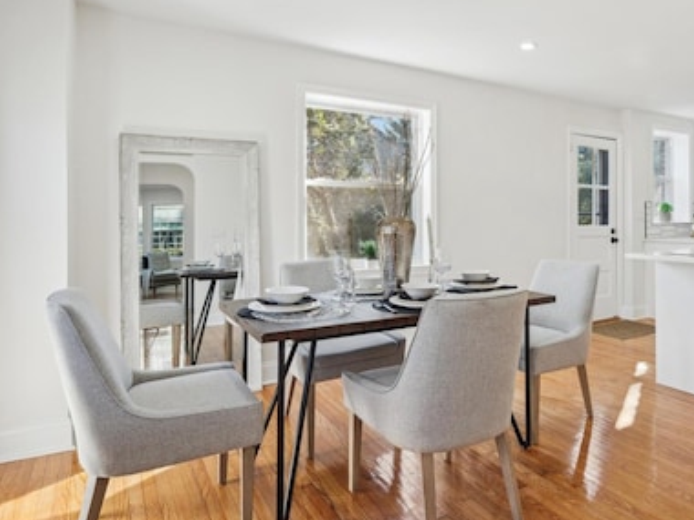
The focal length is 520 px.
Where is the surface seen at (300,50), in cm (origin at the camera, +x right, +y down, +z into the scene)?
(-32, -154, 379)

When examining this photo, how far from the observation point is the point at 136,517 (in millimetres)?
2234

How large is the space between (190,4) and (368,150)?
1.65 meters

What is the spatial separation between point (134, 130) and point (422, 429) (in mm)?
2652

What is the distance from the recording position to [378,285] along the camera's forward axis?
270cm

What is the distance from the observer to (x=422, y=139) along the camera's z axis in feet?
14.3

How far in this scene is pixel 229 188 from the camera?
3658mm

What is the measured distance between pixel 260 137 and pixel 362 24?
1046mm

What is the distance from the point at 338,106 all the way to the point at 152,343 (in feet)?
7.01

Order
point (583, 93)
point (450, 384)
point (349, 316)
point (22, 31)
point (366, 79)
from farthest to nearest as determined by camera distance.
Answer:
point (583, 93), point (366, 79), point (22, 31), point (349, 316), point (450, 384)

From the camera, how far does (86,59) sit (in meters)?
3.30

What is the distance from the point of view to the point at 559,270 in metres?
2.88

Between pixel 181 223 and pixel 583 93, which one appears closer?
pixel 181 223

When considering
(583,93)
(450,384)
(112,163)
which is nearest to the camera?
(450,384)

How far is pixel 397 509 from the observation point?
6.96 ft

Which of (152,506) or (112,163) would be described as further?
(112,163)

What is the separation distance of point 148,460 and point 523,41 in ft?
10.8

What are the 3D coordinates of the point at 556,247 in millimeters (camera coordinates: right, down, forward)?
(2126, -130, 5027)

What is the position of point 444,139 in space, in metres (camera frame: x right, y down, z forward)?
(0.86, -1.05, 4.38)

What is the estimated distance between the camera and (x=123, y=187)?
11.1 ft

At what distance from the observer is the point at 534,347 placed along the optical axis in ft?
8.25

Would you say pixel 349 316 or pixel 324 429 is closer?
pixel 349 316

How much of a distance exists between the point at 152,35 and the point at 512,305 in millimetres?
2916
